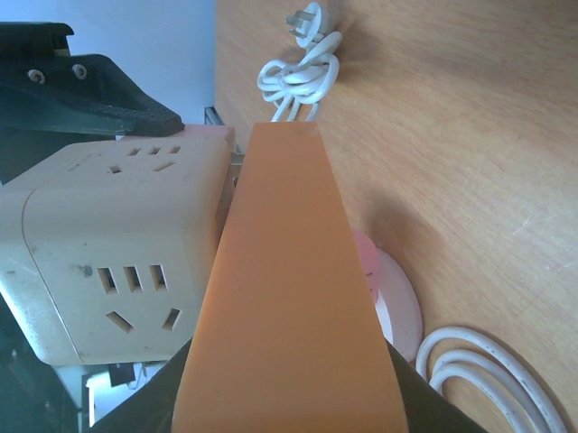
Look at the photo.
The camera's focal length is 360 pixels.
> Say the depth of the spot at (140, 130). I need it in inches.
I'd say 5.9 in.
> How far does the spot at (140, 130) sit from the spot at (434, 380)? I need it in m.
0.238 m or so.
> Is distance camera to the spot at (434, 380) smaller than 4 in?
no
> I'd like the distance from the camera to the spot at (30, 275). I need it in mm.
I'd say 93 mm.
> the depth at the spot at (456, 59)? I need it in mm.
The depth is 197 mm.
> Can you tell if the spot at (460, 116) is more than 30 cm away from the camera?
no
